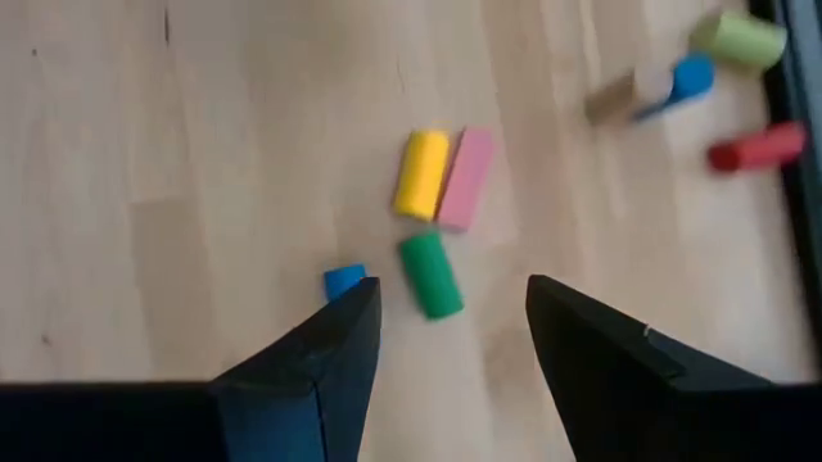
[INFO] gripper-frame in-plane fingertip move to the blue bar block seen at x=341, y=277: 57 millimeters left, 74 millimeters down
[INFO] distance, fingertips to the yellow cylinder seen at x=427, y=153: 201 millimeters
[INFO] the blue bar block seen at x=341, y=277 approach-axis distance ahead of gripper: 160 millimeters
